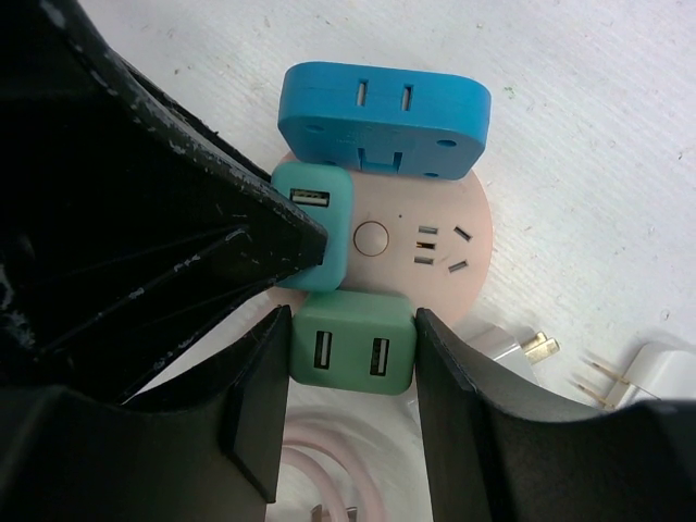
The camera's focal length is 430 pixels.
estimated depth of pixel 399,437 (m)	0.212
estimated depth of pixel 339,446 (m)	0.213
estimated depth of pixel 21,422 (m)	0.033
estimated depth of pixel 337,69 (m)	0.118
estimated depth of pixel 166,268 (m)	0.085
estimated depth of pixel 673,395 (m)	0.192
